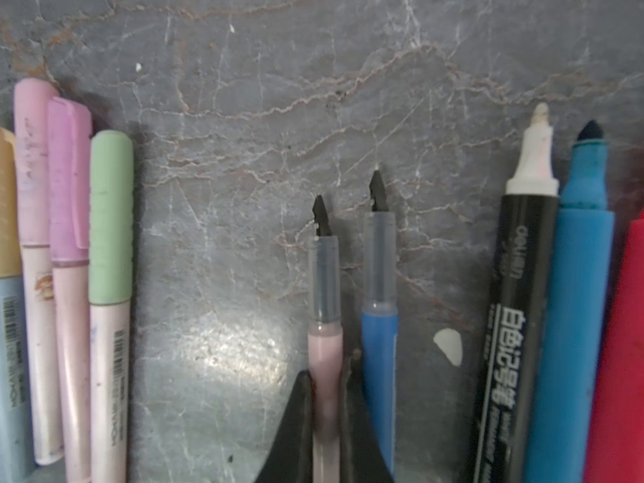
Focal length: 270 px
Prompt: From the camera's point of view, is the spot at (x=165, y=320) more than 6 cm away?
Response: Yes.

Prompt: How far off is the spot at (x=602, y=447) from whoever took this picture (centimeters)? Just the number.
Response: 7.9

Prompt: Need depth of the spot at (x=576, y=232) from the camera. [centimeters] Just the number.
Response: 7.6

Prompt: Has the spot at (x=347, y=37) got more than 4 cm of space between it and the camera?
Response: Yes.

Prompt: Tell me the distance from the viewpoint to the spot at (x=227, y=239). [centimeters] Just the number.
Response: 10.3

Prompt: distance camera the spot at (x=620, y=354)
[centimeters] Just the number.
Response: 7.9

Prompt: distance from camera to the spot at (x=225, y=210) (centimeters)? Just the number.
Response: 10.3

